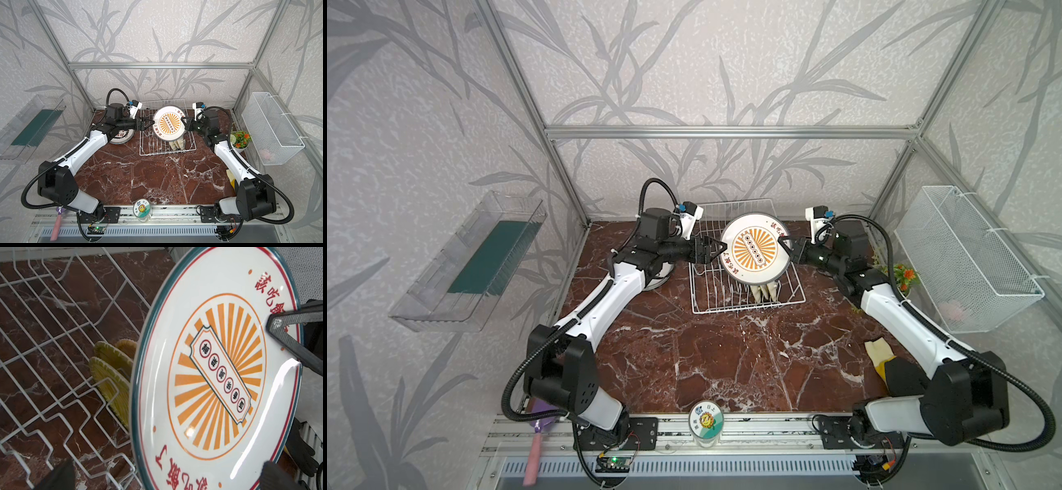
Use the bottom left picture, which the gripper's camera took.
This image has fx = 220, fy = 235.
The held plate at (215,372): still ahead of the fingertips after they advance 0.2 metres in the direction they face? no
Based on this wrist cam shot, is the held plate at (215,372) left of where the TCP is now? no
